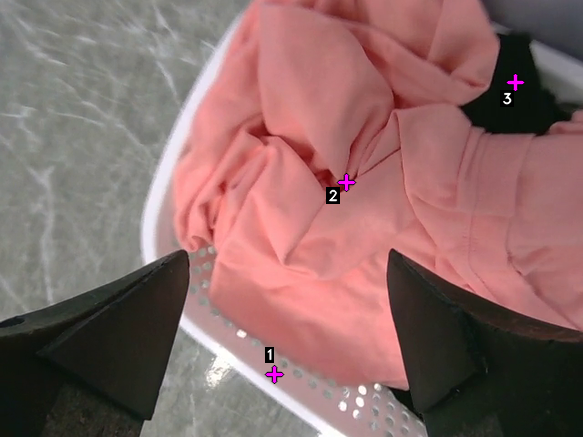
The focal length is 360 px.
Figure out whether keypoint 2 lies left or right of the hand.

right

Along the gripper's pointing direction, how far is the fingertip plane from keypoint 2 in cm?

6.8 centimetres

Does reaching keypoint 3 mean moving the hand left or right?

right

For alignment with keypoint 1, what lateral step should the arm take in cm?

1.0 centimetres left

